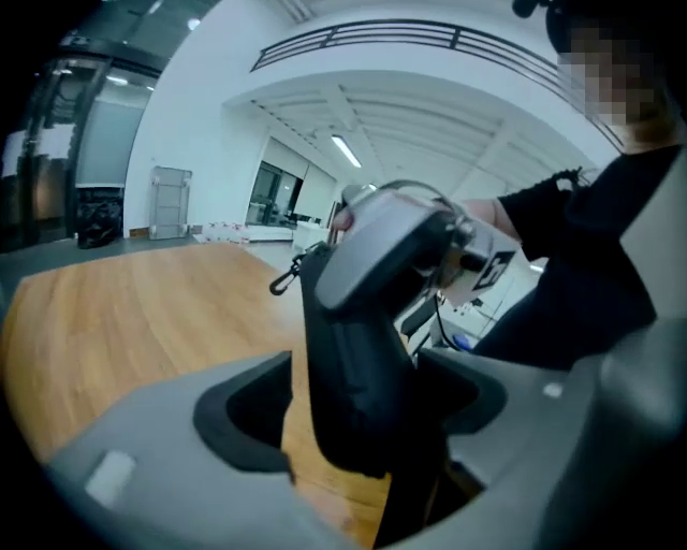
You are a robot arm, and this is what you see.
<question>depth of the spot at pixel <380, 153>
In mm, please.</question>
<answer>2517 mm</answer>
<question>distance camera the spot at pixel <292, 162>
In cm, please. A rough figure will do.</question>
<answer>333 cm</answer>
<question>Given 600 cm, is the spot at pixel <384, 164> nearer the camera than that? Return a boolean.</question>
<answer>True</answer>
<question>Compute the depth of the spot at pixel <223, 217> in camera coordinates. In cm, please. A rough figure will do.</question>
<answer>242 cm</answer>
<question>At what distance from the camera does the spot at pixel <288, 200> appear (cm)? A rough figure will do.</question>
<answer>392 cm</answer>
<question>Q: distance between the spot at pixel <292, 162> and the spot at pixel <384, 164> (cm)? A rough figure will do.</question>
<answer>218 cm</answer>
